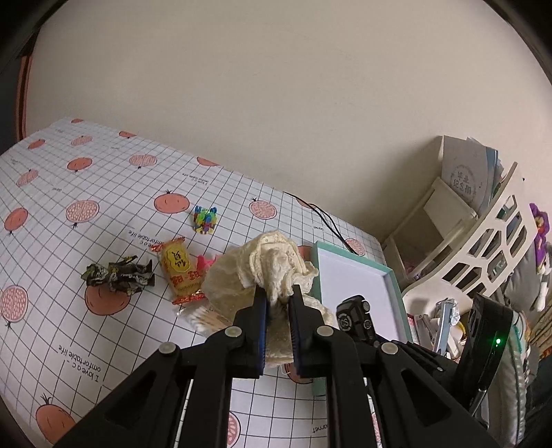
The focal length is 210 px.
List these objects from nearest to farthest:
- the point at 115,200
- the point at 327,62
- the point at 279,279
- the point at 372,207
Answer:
the point at 279,279
the point at 115,200
the point at 327,62
the point at 372,207

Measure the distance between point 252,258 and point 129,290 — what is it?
0.683 ft

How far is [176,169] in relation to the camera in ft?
1.46

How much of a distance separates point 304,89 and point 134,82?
53.5 cm

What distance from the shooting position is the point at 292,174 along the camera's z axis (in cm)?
60.5

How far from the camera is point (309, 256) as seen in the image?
429 mm

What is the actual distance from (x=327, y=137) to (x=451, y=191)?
0.39 m

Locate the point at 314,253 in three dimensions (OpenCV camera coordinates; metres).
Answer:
(0.077, 0.031, 0.403)

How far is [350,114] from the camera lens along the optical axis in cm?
46.9

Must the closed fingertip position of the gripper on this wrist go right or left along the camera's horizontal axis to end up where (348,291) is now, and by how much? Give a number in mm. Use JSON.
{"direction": "right", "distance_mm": 147}

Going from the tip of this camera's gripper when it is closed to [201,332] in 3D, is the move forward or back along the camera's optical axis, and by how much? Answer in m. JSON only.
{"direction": "forward", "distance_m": 0.103}

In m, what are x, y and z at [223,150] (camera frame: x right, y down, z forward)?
(-0.152, -0.255, 0.573)

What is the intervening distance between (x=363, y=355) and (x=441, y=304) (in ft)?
2.05

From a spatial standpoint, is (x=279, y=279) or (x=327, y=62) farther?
(x=327, y=62)

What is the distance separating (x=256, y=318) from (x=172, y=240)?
27.8 cm

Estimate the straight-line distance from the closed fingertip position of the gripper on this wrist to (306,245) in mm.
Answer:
323

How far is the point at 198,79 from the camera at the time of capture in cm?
43.7

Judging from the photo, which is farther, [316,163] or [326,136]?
[316,163]

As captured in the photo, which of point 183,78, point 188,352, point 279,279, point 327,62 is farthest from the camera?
point 183,78

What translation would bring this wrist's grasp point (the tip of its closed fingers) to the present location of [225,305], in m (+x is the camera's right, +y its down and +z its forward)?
(-0.031, 0.008, -0.006)

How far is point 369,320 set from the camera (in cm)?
18.4

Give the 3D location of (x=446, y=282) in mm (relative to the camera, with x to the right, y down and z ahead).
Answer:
(467, 123, 426)

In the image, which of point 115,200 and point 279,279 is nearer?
point 279,279

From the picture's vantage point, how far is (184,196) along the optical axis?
39.5 cm

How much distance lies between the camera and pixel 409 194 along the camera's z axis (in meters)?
0.58

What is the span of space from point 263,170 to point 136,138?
1.320 feet

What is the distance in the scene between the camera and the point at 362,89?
417 mm
